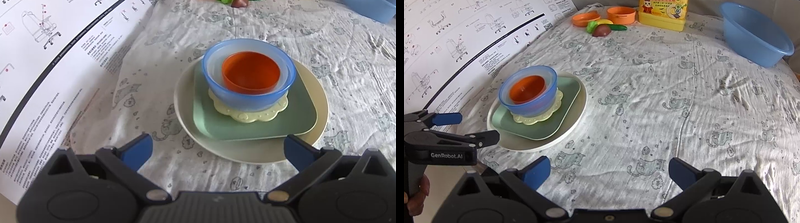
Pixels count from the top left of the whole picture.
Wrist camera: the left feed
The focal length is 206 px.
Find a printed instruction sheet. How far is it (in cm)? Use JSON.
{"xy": [62, 4], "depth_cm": 27.4}
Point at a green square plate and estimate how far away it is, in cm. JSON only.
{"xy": [297, 115], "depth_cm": 22.1}
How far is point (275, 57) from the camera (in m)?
0.24
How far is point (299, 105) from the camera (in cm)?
23.2
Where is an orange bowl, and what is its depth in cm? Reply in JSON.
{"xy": [252, 74], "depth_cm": 24.3}
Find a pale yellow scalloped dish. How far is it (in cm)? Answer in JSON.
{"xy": [243, 114], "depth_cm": 22.1}
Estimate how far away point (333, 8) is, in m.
0.50
